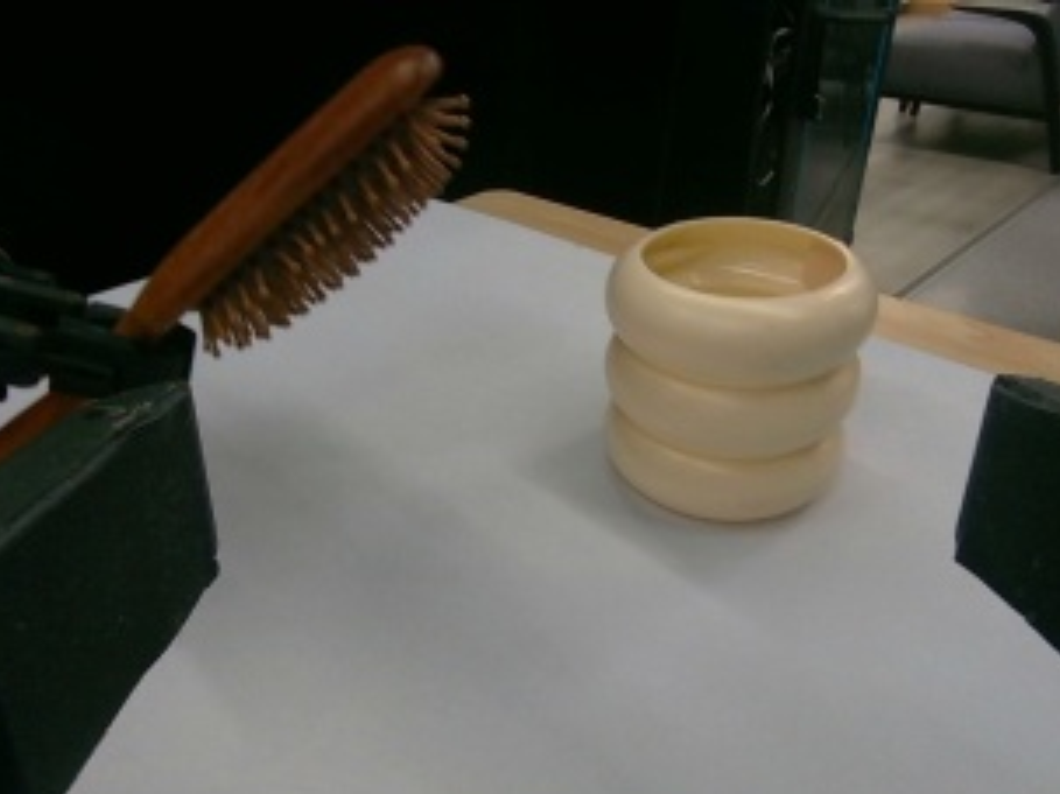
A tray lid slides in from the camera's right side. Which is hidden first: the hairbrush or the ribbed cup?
the ribbed cup

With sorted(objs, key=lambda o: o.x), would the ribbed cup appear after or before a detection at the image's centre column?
after

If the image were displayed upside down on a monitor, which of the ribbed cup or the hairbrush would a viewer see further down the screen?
the hairbrush

